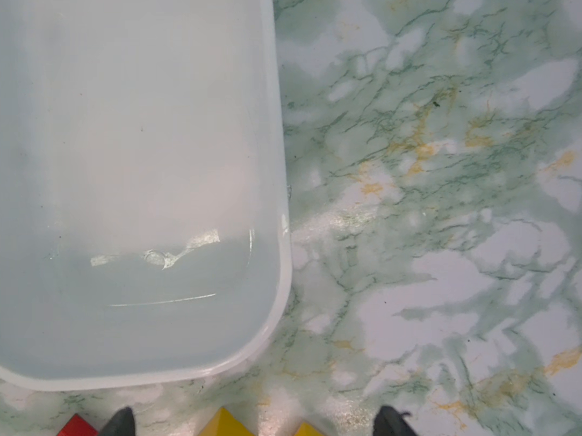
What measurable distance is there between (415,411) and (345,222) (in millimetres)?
123

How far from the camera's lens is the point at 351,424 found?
0.24 m

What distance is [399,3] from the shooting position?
231 mm

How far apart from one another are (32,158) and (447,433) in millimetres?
304

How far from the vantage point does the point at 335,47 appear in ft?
0.75

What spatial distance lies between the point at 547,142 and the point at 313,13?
16.3 cm

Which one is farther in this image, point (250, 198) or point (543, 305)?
point (543, 305)

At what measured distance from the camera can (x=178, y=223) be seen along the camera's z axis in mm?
219

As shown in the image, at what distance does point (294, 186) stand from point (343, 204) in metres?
0.03

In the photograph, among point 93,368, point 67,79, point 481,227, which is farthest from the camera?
point 481,227

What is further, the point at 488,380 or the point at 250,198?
the point at 488,380

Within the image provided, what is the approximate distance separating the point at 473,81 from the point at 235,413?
0.25 m

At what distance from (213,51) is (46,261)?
0.16 m

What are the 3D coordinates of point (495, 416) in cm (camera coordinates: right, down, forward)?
(12.9, 12.0, 24.5)

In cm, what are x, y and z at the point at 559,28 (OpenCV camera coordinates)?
(16.1, -10.9, 24.1)

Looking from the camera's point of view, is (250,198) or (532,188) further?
(532,188)

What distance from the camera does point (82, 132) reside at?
0.21 m

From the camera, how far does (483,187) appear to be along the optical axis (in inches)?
9.44

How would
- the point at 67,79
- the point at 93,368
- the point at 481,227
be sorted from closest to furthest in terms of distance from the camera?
1. the point at 93,368
2. the point at 67,79
3. the point at 481,227

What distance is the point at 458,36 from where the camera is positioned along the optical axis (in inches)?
9.25

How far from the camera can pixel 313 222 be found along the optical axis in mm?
230

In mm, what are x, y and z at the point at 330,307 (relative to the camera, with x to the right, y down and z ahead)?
(24, 54, 233)

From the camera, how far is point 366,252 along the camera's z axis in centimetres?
23.4
